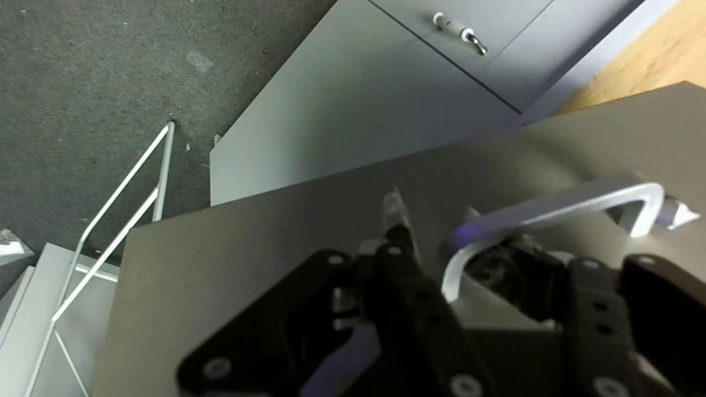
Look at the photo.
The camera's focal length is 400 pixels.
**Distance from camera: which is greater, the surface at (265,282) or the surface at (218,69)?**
The surface at (218,69)

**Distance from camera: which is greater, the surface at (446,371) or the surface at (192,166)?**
The surface at (192,166)

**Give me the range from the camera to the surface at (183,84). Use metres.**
About 1.30 m

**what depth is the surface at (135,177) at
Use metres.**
About 1.46 m

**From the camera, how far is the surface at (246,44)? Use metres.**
About 1.29 m

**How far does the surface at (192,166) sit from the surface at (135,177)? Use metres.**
About 0.20 m

